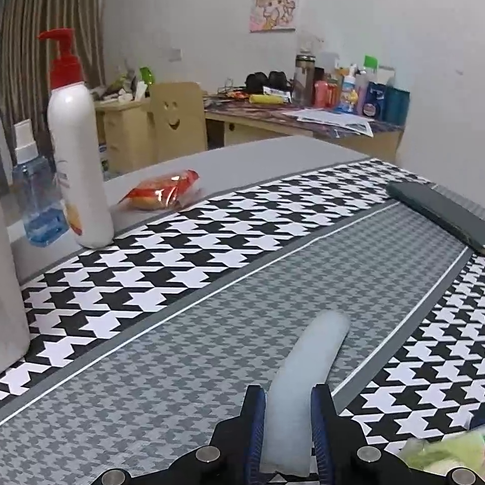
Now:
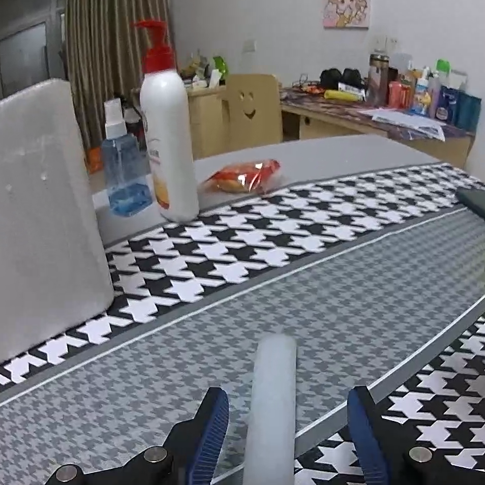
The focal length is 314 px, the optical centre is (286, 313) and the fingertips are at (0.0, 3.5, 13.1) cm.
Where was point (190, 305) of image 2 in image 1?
[108, 341]
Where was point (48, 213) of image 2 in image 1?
out of view
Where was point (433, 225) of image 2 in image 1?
[365, 224]
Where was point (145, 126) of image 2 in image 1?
[53, 147]
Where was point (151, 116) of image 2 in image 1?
[58, 136]
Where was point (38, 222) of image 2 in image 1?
out of view
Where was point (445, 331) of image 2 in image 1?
[404, 322]
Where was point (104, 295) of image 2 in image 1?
[18, 342]
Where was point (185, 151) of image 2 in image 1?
[94, 171]
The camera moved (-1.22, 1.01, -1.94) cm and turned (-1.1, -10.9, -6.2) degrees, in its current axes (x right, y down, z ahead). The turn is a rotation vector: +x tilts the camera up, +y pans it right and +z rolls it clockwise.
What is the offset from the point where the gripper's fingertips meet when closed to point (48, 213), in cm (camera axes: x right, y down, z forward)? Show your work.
Match in image 1: out of view, so can't triangulate
Depth by eye ~ 13.2 cm
Right of the camera ~ -13.4 cm
Down from the camera ~ -5.6 cm
Offset = (right, down, depth) - fingertips = (-13.4, -5.6, 13.2) - (0.0, 3.5, 13.1) = (-13.4, -9.1, 0.1) cm
Between the fingers? no
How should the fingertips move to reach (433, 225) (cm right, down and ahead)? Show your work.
Match in image 1: (365, 224)
Lens distortion: too large to triangulate
Depth by eye ~ 29.7 cm
Right of the camera ~ 15.6 cm
Down from the camera ~ -9.3 cm
Offset = (right, down, depth) - fingertips = (15.6, -9.3, 29.7) - (0.0, 3.5, 13.1) = (15.6, -12.8, 16.6) cm
Between the fingers? no
